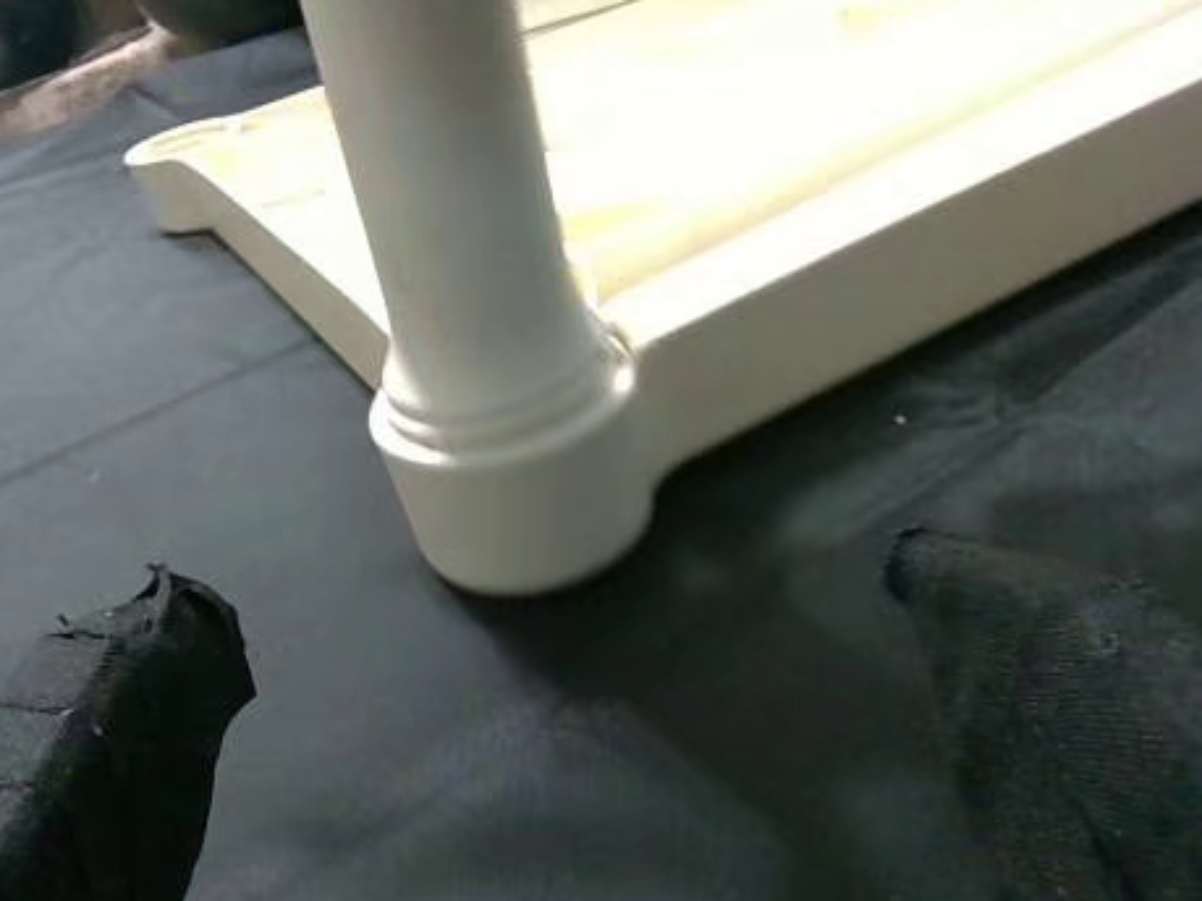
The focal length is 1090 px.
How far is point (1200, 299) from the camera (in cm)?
24.7
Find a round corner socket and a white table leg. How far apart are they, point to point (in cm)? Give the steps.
Round corner socket: at (519, 514), depth: about 20.2 cm
White table leg: at (501, 420), depth: about 19.4 cm
Gap in the image plane: about 1.7 cm
Depth gap = 20.2 - 19.4 = 0.8 cm
Distance = sqrt(gap in the image plane^2 + depth gap^2) = sqrt(1.7^2 + 0.8^2) = 1.9 cm
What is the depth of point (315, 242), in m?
0.333
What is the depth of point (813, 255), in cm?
22.3
